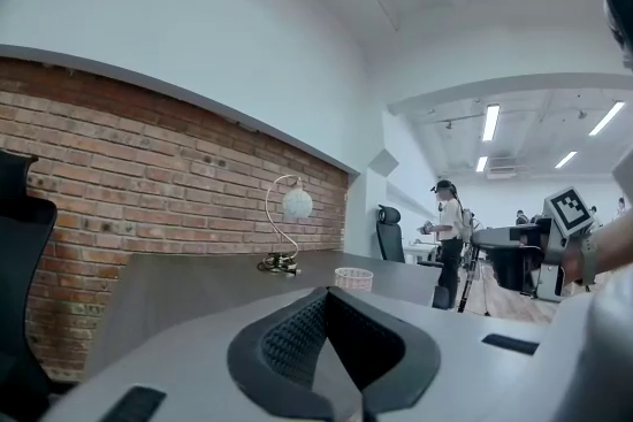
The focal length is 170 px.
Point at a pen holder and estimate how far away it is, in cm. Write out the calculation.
Location: (353, 278)
Edge pixels: (334, 277), (372, 280)
Span in the image = √((372 - 334)² + (280 - 277)²) = 38 px
True span ≈ 8.3 cm
Depth = focal length × true span / span in the image = 170 × 8.3 / 38 = 37.1 cm
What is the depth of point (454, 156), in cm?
443.4
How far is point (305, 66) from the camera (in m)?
1.05
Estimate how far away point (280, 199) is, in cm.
104.8
